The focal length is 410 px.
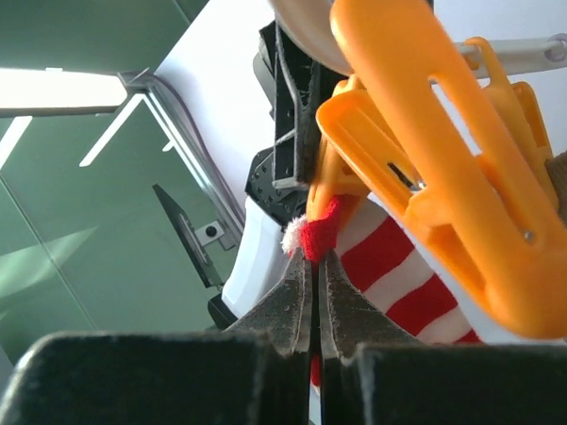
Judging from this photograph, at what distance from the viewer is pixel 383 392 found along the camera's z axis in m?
0.03

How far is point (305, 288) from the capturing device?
0.335 feet

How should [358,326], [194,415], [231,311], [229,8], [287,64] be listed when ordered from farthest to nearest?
[229,8], [231,311], [287,64], [358,326], [194,415]

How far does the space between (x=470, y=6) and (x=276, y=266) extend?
1.509 ft

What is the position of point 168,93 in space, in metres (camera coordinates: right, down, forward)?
(-0.244, -0.255, 0.892)

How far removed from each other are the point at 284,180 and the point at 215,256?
70.0cm

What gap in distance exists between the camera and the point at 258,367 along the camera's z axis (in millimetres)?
34

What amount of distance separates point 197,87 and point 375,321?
2.770ft

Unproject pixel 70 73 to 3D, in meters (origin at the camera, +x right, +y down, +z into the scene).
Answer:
(-0.372, -0.244, 0.743)

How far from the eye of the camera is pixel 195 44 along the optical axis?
2.705 feet

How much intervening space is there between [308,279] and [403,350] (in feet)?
0.25

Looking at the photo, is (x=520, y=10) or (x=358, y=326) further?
(x=520, y=10)

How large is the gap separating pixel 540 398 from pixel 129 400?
0.103ft

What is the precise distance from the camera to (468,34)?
1.834 feet

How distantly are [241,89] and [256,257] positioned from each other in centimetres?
47.1

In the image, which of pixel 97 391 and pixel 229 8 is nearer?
pixel 97 391

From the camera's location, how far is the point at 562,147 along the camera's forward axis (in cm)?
53.5

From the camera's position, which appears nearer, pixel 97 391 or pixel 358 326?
pixel 97 391

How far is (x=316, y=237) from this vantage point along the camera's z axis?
13.9cm

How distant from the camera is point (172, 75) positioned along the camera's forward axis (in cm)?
88.5

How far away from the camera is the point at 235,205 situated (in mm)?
873

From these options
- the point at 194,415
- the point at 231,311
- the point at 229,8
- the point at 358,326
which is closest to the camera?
the point at 194,415

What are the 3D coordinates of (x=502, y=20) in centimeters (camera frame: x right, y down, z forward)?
(30.3, -26.7, 53.1)
